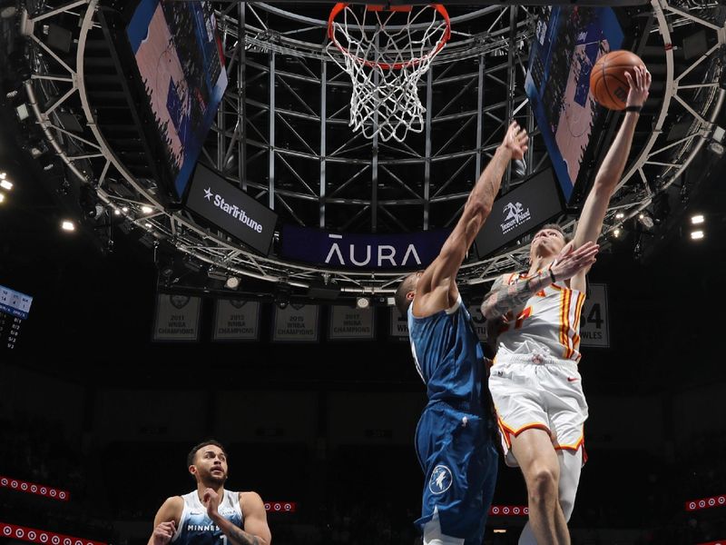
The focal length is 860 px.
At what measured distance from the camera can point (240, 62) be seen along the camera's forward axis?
549 inches

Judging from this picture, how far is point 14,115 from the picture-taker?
10.8 m

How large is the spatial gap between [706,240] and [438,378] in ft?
53.5

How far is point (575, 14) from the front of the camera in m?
10.4

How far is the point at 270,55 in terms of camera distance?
1458 centimetres

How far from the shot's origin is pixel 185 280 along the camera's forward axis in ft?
50.6

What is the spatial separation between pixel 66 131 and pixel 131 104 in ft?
5.45

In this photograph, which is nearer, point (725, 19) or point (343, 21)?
point (725, 19)

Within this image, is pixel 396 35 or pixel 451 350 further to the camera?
pixel 396 35

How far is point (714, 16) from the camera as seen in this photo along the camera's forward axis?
9.62m

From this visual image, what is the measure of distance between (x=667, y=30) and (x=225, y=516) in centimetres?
726

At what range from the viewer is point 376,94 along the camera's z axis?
14.0 meters

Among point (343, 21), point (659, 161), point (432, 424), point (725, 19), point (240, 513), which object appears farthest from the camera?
point (343, 21)

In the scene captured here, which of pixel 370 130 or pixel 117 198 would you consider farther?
pixel 370 130

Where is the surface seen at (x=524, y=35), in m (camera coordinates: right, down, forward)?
(2.59, -3.78, 13.84)

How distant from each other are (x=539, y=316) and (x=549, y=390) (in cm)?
40

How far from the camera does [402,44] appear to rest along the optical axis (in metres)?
15.3

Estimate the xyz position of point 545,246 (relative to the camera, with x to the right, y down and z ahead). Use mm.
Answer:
(951, -134, 4496)

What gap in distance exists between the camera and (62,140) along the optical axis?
453 inches

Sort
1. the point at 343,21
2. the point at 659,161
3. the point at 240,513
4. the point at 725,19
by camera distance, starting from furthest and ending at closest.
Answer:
the point at 343,21 → the point at 659,161 → the point at 725,19 → the point at 240,513

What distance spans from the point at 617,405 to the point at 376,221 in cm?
900

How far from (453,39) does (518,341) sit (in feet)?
40.3

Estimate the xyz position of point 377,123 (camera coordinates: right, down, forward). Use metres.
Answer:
(0.27, -2.66, 15.40)
